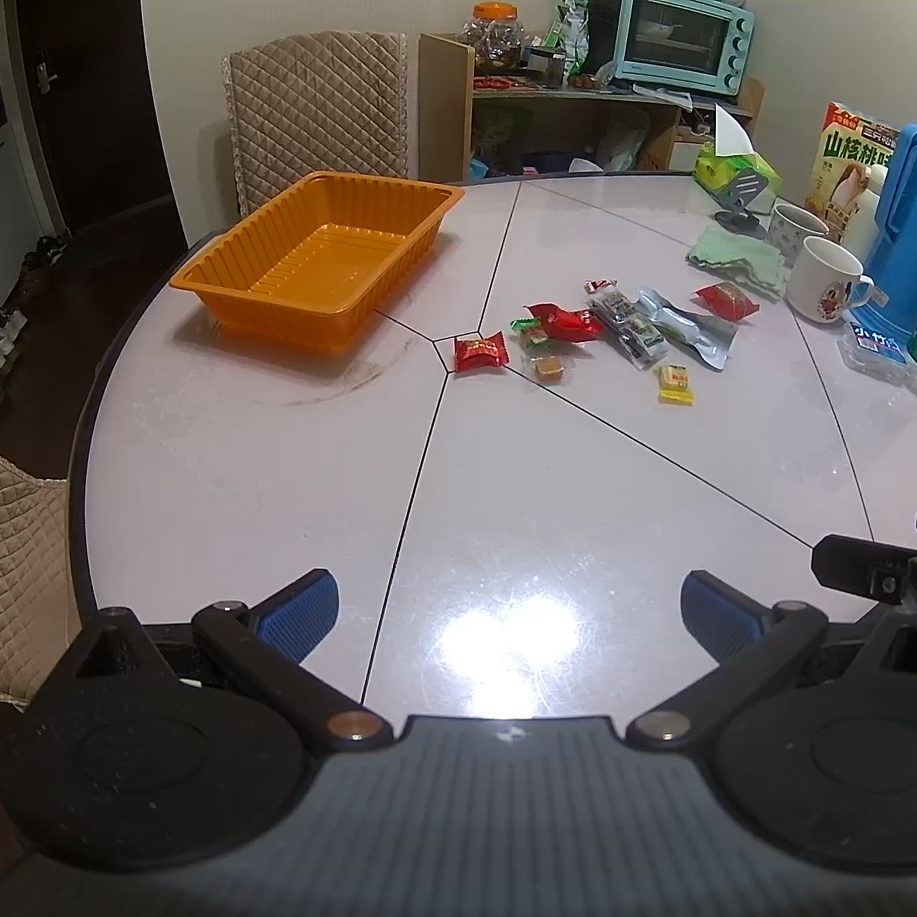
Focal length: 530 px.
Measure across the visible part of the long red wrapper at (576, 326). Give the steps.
Actual size ≈ 6.5 cm
Edges: (535, 318), (602, 331)
Size in pixels = √((602 - 535)² + (331 - 318)²) = 68 px
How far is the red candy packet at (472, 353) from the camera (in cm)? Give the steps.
Actual size ≈ 4.5 cm
Edges: (454, 356), (505, 349)
Size in pixels = √((505 - 454)² + (356 - 349)²) = 51 px
Depth = focal length × actual size / size in pixels = 530 × 4.5 / 51 = 46.8 cm
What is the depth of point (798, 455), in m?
0.420
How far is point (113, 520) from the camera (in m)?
0.325
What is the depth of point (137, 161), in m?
1.977
